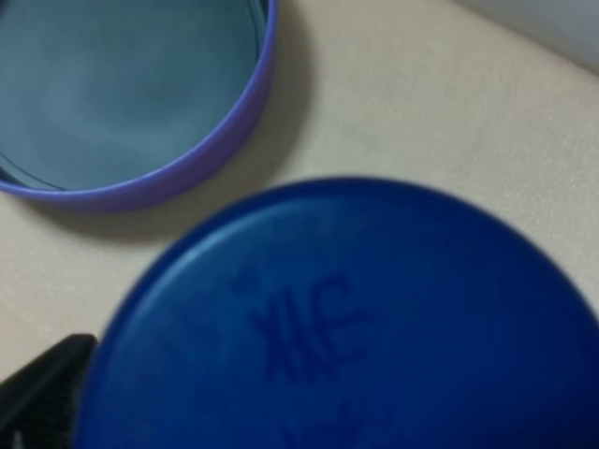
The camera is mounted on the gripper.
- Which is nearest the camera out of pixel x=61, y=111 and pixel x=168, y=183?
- pixel x=168, y=183
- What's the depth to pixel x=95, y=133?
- roughly 23.1 centimeters
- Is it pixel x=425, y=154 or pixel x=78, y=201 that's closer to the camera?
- pixel x=78, y=201
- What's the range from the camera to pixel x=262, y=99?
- roughly 21.9 centimeters
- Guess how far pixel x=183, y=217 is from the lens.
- roughly 22.4 centimeters
